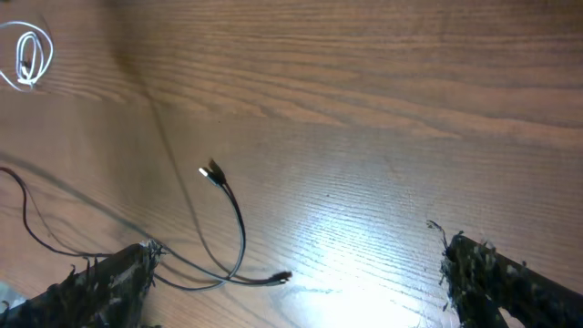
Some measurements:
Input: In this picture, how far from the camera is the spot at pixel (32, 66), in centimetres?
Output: 55.6
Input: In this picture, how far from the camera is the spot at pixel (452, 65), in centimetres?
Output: 26.0
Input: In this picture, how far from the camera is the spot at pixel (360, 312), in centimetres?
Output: 31.6
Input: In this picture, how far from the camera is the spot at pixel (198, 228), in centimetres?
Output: 40.6
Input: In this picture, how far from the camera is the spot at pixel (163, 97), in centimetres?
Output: 41.4
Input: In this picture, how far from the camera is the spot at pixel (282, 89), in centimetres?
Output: 33.3
